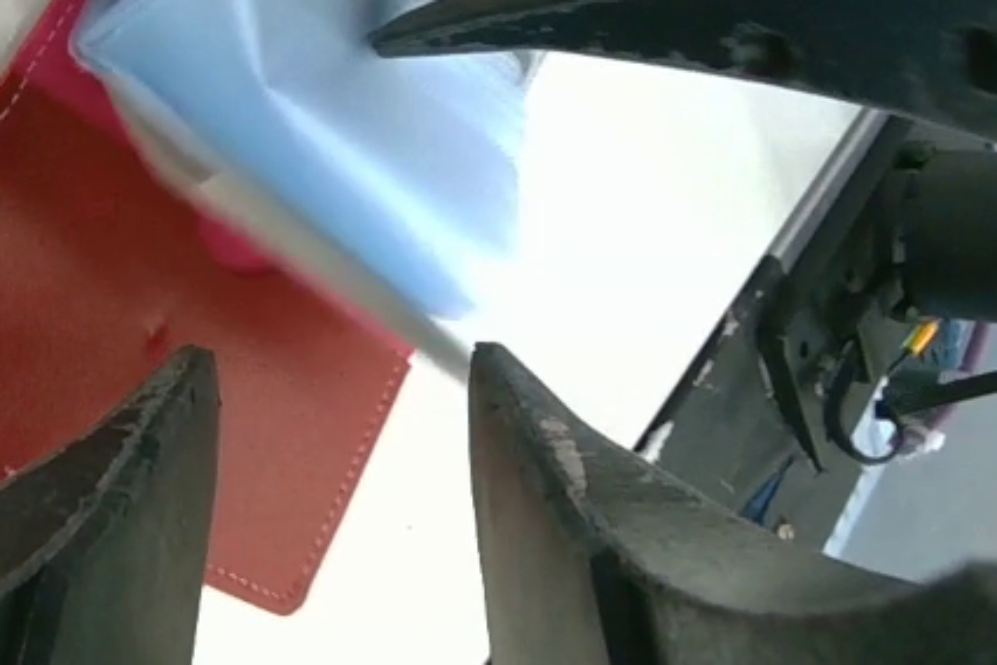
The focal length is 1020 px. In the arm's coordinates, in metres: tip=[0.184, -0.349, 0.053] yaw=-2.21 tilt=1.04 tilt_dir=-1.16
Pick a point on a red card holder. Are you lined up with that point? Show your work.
Red card holder: at (50, 277)
Spot straight below the gripper: (175, 334)
Error right in the picture ≈ -0.023 m
Error up in the picture ≈ 0.011 m
Picture right, in the arm's axes = (cos(yaw), sin(yaw)) = (cos(-2.21), sin(-2.21)) = (-0.597, -0.803)
Picture up, in the arm's axes = (-sin(yaw), cos(yaw)) = (0.803, -0.597)
Move = error right * picture right + error up * picture up = -0.023 * (-0.597, -0.803) + 0.011 * (0.803, -0.597) = (0.023, 0.012) m
Goal = tip + move = (0.184, -0.349) + (0.023, 0.012) = (0.207, -0.337) m
Length of the move = sqrt(0.023^2 + 0.012^2) = 0.026 m
Lined up (within 0.02 m)? 0.026 >= 0.02, so no
